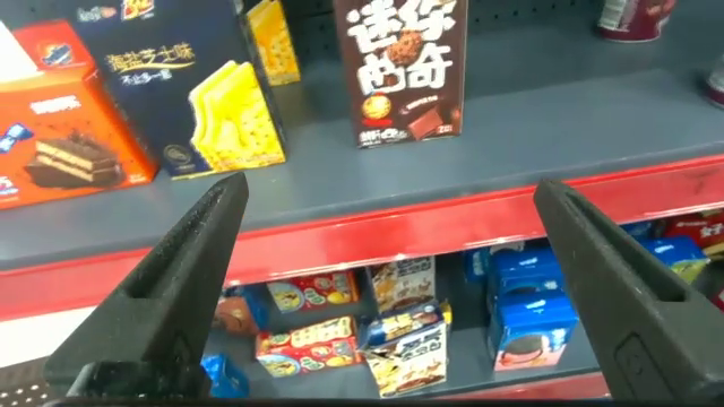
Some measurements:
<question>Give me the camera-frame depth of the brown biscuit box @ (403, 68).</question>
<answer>27.8 cm</answer>
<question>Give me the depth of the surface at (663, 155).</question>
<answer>27.9 cm</answer>
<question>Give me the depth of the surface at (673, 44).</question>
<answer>40.2 cm</answer>
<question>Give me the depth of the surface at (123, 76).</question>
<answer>26.2 cm</answer>
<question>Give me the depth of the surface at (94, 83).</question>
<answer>27.5 cm</answer>
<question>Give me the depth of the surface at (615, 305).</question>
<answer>8.3 cm</answer>
